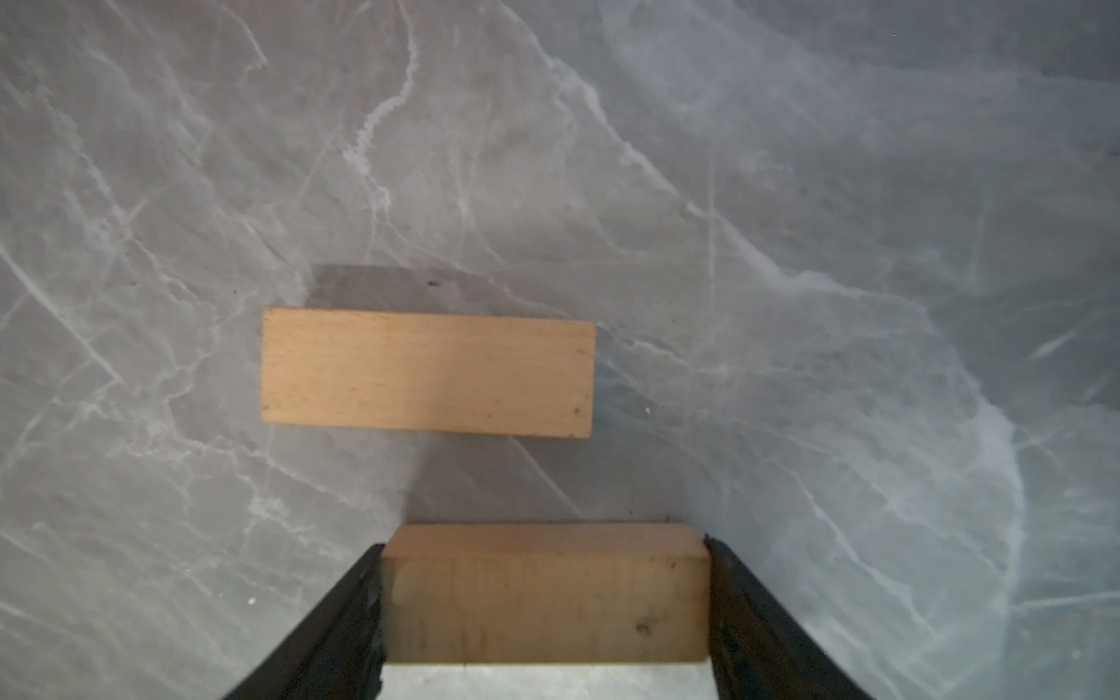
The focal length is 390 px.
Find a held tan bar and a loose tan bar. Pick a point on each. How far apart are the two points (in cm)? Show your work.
Held tan bar: at (546, 606), depth ≈ 8.7 cm
Loose tan bar: at (426, 372), depth ≈ 8.8 cm
Offset across the image ≈ 5.5 cm
Depth offset = 8.8 - 8.7 = 0.1 cm
Straight-line distance = sqrt(offset across the image^2 + depth offset^2) = sqrt(5.5^2 + 0.1^2) = 5.5 cm
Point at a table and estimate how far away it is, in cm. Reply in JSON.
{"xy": [788, 242], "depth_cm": 10.1}
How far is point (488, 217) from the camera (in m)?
0.102
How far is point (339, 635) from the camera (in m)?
0.070
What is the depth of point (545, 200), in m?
0.101
